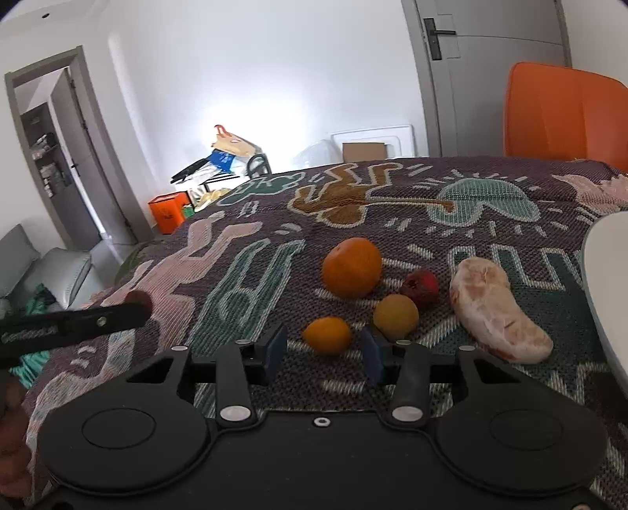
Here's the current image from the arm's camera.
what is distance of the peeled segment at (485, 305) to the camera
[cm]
The camera is 14.4 cm from the peeled segment at (485, 305).
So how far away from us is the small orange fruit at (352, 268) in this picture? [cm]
Maybe 18.3 cm.
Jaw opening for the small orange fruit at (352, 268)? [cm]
Maybe 4.2 cm.
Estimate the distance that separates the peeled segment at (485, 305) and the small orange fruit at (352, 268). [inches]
About 3.3 in, straight-line.
